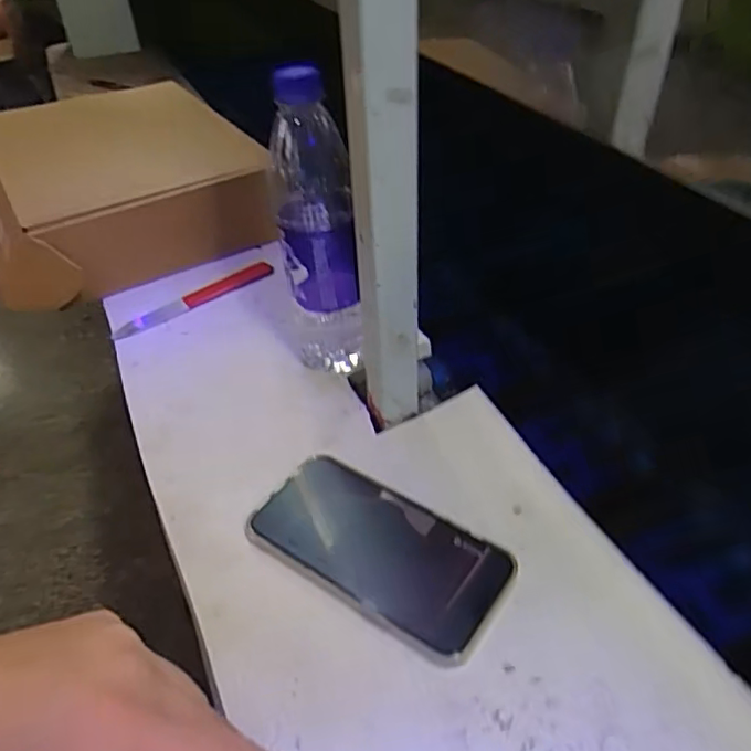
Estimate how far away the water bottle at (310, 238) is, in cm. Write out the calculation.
Edge pixels: (300, 63), (328, 371)
Physical size parallel to the image plane ≈ 23.5 cm
Apparent size = √((328 − 300)² + (371 − 63)²) = 309 px
Focal length ≈ 650 px
Distance from the camera = focal length × physical size ÷ apparent size = 650 × 23.5 ÷ 309 = 49.4 cm
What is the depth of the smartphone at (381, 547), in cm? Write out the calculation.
Edge pixels: (281, 485), (491, 618)
Physical size parallel to the image plane ≈ 15.6 cm
Apparent size = √((491 − 281)² + (618 − 485)²) = 249 px
Distance from the camera = focal length × physical size ÷ apparent size = 650 × 15.6 ÷ 249 = 40.7 cm
